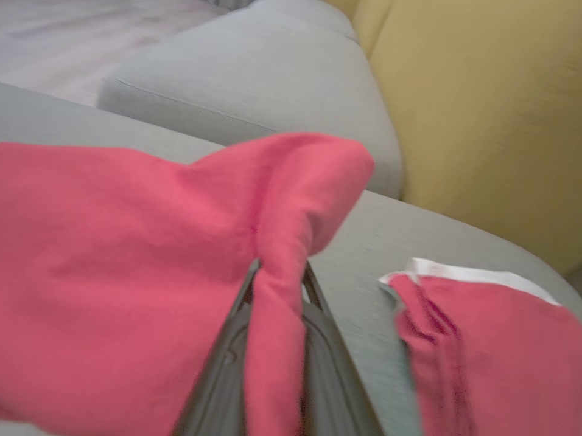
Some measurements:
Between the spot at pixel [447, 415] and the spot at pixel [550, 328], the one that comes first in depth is the spot at pixel [447, 415].
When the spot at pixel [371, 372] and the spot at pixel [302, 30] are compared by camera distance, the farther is the spot at pixel [302, 30].
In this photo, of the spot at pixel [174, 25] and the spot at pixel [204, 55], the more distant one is the spot at pixel [174, 25].
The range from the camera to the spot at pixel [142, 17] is 2043 mm.
